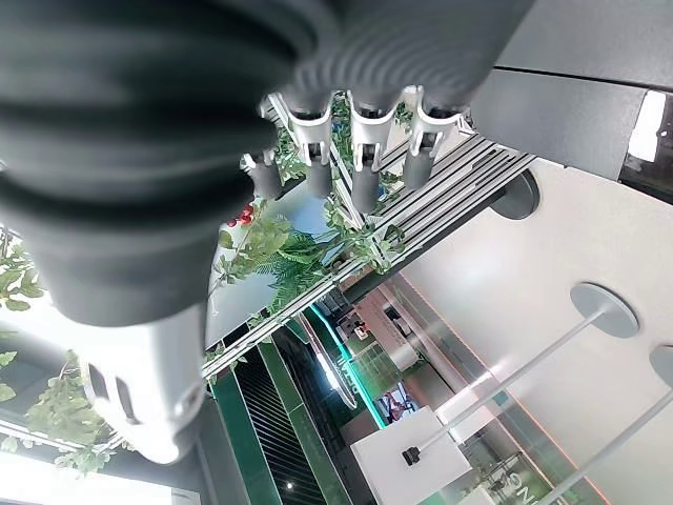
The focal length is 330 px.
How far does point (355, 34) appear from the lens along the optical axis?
60 mm

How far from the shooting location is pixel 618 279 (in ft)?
4.922

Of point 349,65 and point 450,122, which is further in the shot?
point 450,122

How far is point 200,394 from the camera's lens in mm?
92

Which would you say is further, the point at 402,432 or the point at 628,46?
the point at 402,432

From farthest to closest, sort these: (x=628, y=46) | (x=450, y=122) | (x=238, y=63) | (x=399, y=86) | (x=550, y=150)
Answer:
(x=550, y=150) → (x=628, y=46) → (x=450, y=122) → (x=399, y=86) → (x=238, y=63)

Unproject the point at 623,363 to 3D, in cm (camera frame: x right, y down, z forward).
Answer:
(161.5, 50.8, 177.1)

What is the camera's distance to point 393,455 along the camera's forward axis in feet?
3.966

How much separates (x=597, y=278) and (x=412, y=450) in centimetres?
123.0

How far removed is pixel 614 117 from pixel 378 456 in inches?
46.11

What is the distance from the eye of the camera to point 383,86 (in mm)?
74

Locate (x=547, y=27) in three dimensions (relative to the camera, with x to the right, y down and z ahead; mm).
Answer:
(330, -350, 481)

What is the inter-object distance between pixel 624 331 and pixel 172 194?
2239 millimetres

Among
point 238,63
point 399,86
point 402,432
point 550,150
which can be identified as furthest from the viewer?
point 402,432

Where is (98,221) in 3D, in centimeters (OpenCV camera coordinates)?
(-3.5, -0.7, 5.2)

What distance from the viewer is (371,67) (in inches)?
2.70

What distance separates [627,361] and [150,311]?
7.874 ft

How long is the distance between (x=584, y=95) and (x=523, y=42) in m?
0.128

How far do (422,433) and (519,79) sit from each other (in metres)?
1.174

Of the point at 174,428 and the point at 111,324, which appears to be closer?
the point at 111,324

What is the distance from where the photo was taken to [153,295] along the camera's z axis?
0.205ft

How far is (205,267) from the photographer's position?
0.072 m

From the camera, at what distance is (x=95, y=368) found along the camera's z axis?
0.242ft
